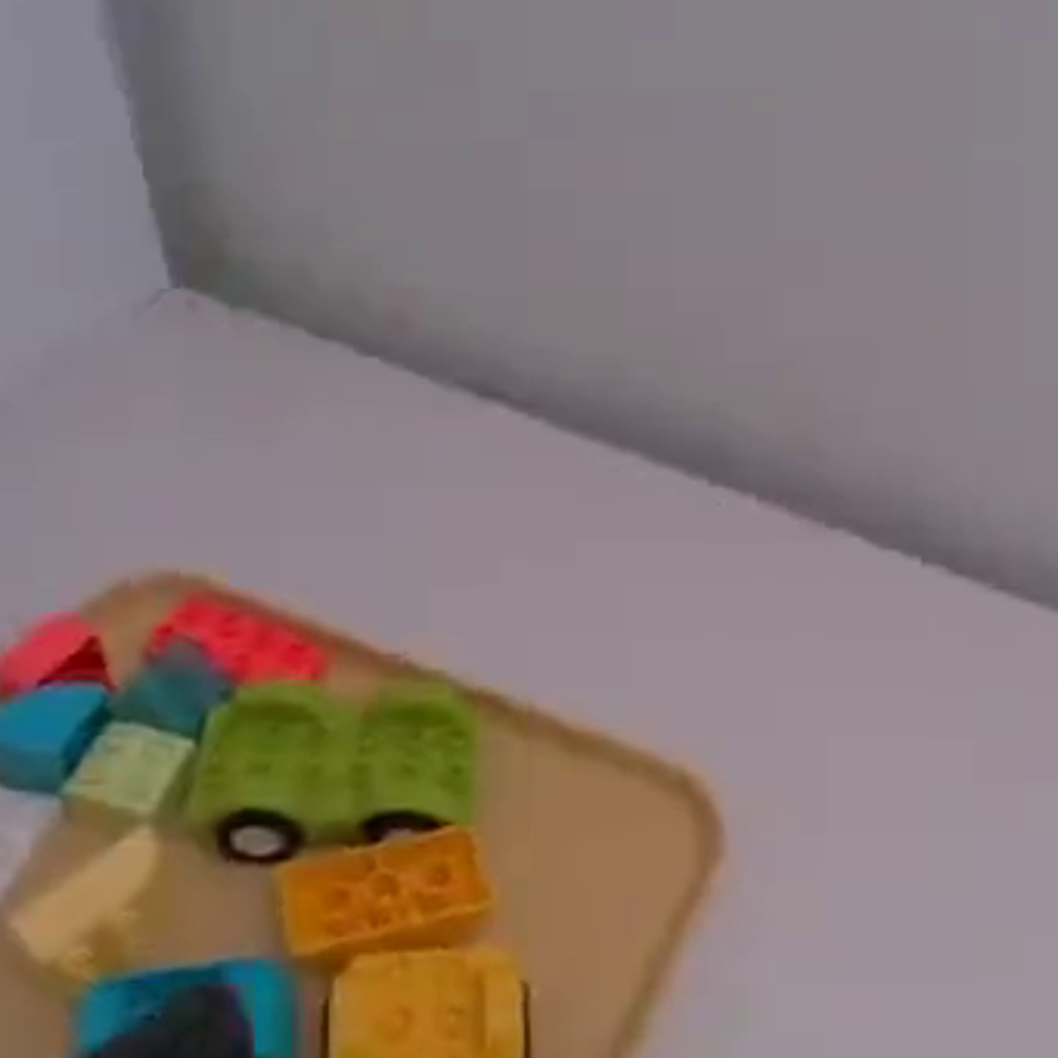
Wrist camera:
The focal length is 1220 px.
From the lens, the green block at (128, 780) is about 408 mm away.
The span of the green block at (128, 780) from edge to edge is 34 mm.
